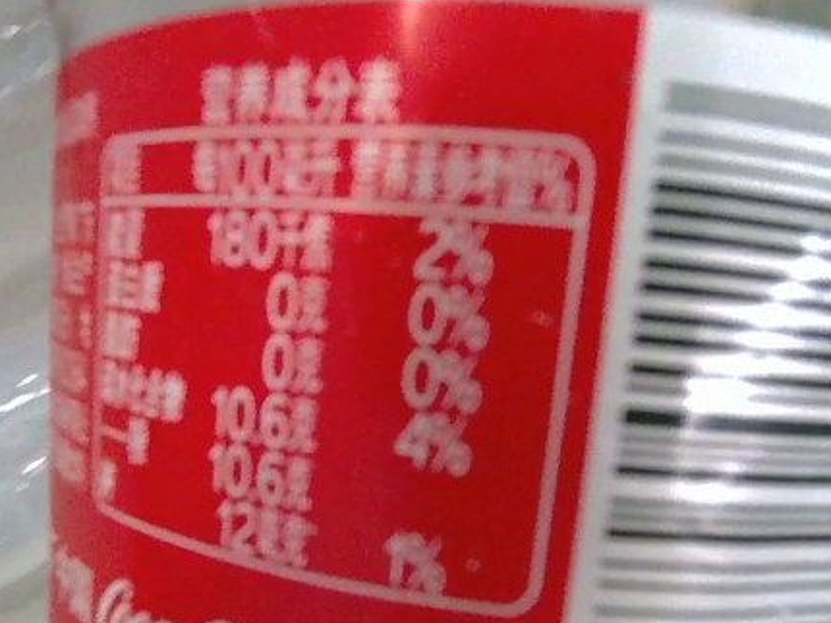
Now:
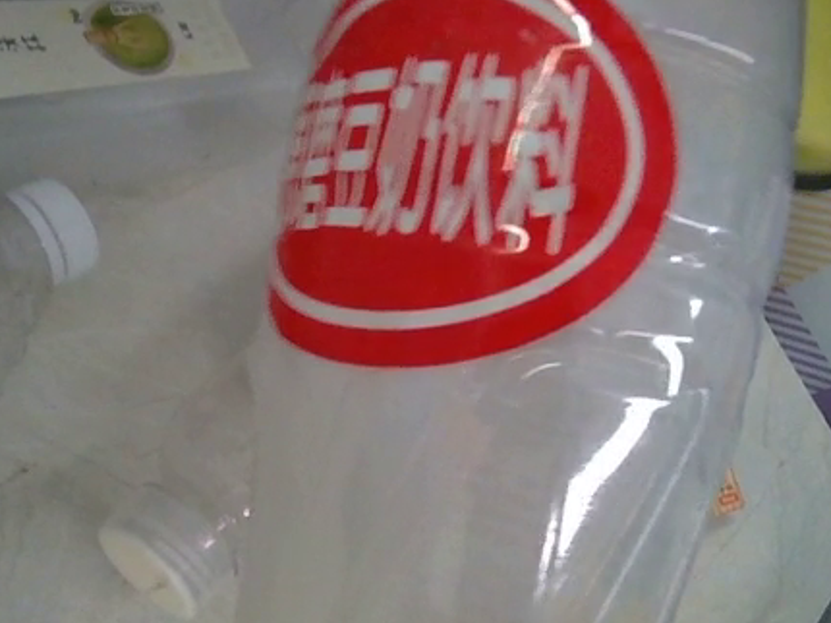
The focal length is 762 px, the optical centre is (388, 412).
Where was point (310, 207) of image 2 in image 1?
moved
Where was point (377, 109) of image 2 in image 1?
moved
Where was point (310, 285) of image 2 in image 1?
moved
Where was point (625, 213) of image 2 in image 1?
out of view
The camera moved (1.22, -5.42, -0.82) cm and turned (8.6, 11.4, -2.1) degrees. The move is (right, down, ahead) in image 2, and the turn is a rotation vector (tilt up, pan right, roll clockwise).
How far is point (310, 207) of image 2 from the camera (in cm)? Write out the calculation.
Same point in image 1: it moved, so can't triangulate
Estimated depth ≈ 7.3 cm
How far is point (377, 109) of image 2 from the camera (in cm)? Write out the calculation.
Same point in image 1: it moved, so can't triangulate
Estimated depth ≈ 7.0 cm
